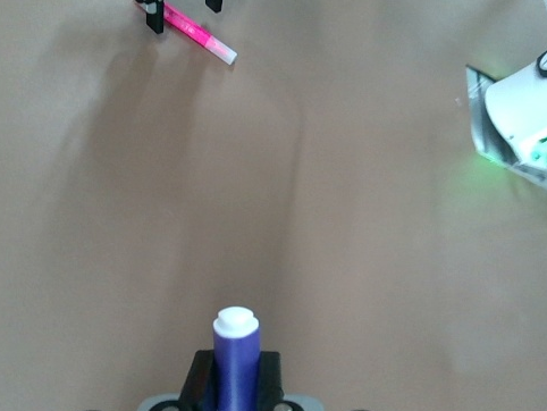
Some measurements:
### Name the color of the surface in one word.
Brown

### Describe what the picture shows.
A gripper holds a purple cylinder with a white top over a plain brown surface, with a pink pen-like object near the top and a white device giving off a green glow at the right.

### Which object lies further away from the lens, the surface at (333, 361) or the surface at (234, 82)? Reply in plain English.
It's the surface at (234, 82).

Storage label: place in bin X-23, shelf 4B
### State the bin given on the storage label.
The bin is X-23.

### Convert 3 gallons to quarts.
3 gallons is 12 quarts.

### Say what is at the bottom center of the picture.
It is a purple cylindrical object with a white cap, held between black gripper fingers.

